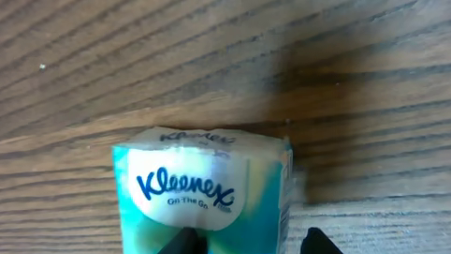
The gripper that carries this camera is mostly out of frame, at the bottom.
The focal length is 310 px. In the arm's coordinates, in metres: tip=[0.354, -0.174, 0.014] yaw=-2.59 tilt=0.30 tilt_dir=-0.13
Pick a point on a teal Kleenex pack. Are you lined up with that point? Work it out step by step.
Teal Kleenex pack: at (201, 206)
Going straight down, the gripper lands at: (241, 245)
Error right in the image ≈ -0.010 m
Error up in the image ≈ 0.016 m
Image right, in the arm's axes = (cos(yaw), sin(yaw)) = (cos(-2.59), sin(-2.59)) = (-0.852, -0.524)
Image up, in the arm's axes = (-sin(yaw), cos(yaw)) = (0.524, -0.852)
Move = error right · image right + error up · image up = -0.010 · (-0.852, -0.524) + 0.016 · (0.524, -0.852) = (0.017, -0.008) m
New position = tip + move = (0.354, -0.174) + (0.017, -0.008) = (0.371, -0.182) m
Length of the move = √(0.017² + (-0.008)²) = 0.019 m
Lined up (within 0.02 m)? 0.019 < 0.02, so yes
